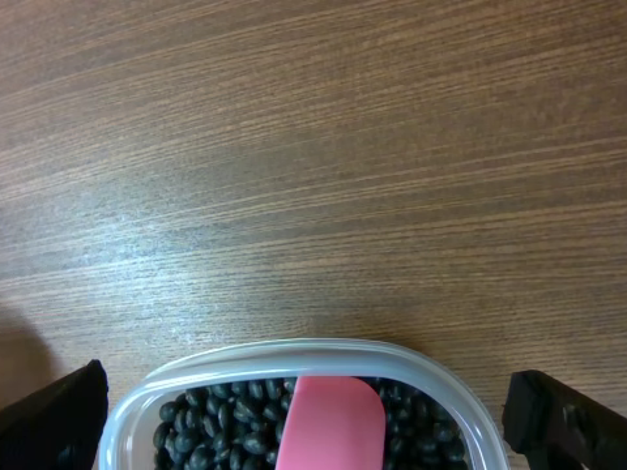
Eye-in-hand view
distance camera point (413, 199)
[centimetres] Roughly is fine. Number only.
22
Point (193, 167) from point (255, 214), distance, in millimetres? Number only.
51
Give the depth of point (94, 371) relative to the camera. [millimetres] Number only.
90
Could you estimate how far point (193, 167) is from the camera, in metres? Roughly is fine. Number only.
0.26
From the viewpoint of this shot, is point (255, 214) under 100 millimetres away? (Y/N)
N.
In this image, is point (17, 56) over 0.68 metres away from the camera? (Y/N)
N.
